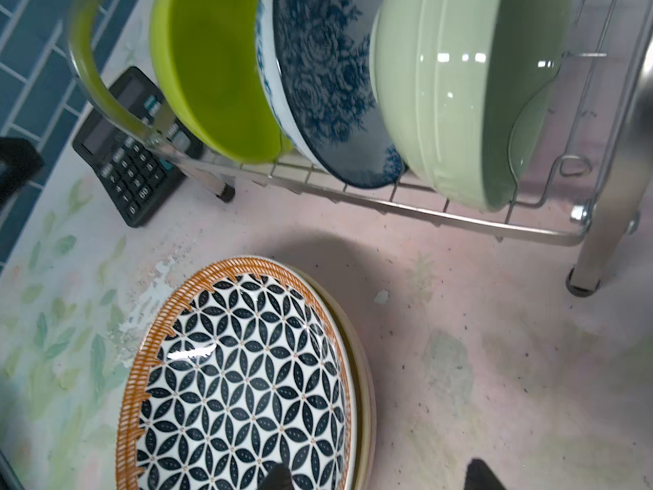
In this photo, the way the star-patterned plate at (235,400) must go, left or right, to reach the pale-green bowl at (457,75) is right.
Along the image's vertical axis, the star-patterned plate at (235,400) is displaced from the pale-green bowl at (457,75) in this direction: down.
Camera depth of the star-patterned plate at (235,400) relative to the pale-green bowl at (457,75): farther.
